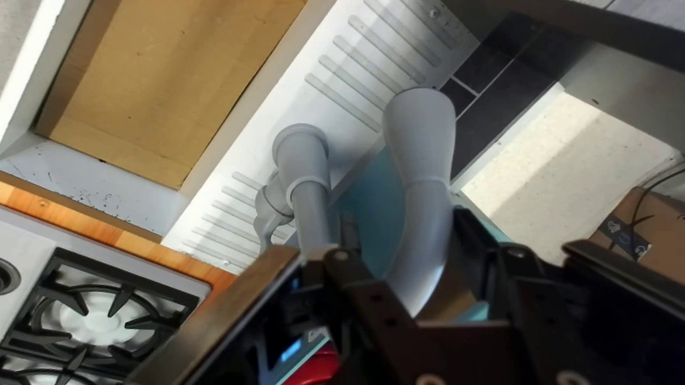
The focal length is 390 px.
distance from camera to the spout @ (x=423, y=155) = 7 inches
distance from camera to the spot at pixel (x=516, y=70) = 11 inches
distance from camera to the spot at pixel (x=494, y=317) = 5 inches
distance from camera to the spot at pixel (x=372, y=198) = 12 inches
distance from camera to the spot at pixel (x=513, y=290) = 4 inches
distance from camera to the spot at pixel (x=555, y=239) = 53 inches
